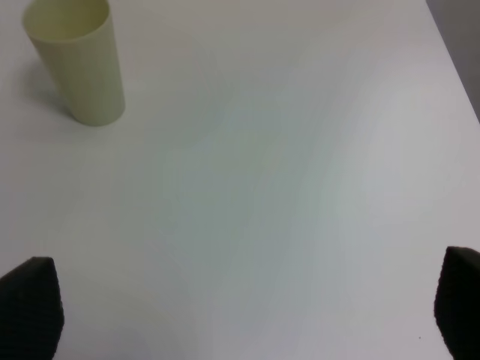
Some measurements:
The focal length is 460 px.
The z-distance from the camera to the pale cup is 0.381m.
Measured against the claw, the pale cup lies left.
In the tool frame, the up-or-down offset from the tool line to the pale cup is 0.016m up.
